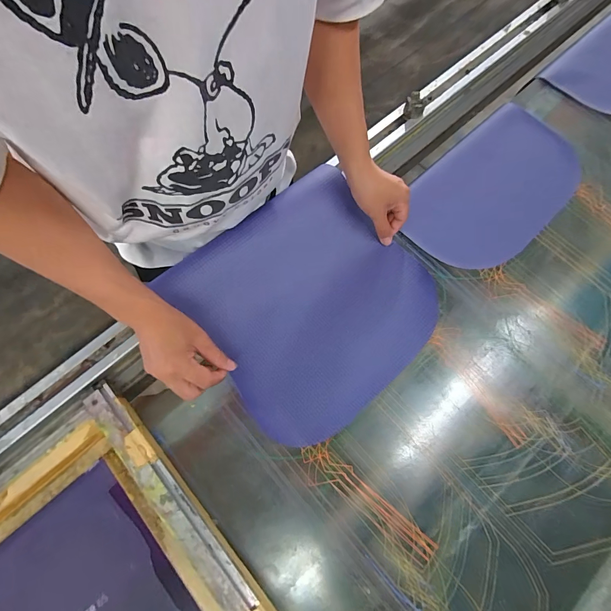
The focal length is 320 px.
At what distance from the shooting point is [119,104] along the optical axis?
23.1cm

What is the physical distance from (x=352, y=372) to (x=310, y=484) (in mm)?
169

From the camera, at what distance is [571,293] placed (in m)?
0.560

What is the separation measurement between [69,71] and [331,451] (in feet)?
1.568

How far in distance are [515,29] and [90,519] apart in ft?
3.866

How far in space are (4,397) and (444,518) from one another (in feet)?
5.216

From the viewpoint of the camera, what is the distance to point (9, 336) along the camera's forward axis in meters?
1.316

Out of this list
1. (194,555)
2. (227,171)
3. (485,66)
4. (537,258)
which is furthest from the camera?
(485,66)

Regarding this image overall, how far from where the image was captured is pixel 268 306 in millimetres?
522

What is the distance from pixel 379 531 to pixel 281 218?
0.483m

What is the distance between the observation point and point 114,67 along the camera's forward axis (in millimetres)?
206

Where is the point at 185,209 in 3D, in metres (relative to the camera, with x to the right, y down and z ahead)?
(-0.138, -0.111, 0.370)

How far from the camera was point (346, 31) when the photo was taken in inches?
15.17

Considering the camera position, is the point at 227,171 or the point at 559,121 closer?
the point at 227,171

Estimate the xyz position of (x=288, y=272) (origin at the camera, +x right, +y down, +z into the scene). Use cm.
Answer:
(-2.8, -5.4, 53.3)

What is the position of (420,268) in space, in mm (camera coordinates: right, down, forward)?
(196, -63, 546)

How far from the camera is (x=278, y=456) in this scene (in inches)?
18.11

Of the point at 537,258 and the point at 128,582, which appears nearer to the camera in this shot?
the point at 128,582

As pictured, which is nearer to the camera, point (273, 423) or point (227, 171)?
point (227, 171)

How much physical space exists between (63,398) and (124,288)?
212 mm

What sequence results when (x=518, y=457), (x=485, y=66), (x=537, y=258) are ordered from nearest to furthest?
(x=518, y=457)
(x=537, y=258)
(x=485, y=66)

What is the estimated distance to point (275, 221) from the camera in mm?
529

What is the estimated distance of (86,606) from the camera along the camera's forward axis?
1.328ft
